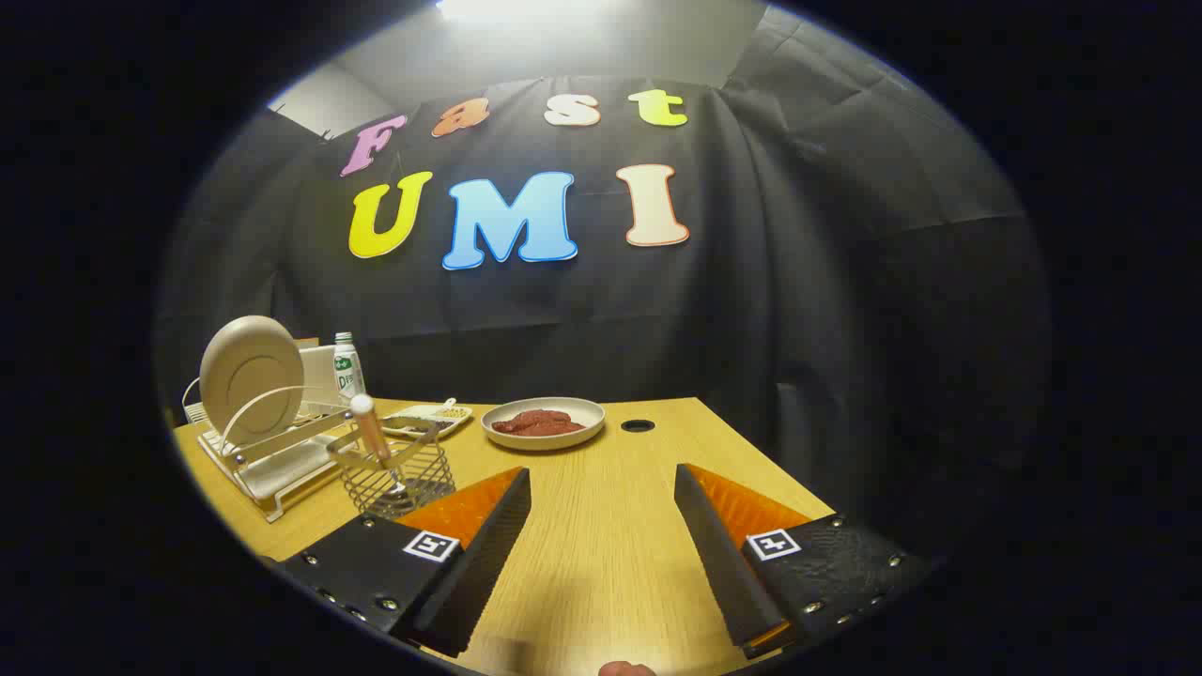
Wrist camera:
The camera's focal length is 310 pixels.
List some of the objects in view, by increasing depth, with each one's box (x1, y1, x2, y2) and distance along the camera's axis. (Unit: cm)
white and green bottle: [333, 332, 367, 398], 42.0 cm
white plate with meat: [480, 397, 605, 451], 45.1 cm
raw red meat: [493, 409, 571, 434], 48.0 cm
white rectangular tray: [381, 399, 472, 438], 50.7 cm
beige round plate: [480, 397, 606, 451], 50.9 cm
yellow letter U: [348, 171, 433, 258], 63.8 cm
blue letter M: [442, 172, 578, 270], 68.6 cm

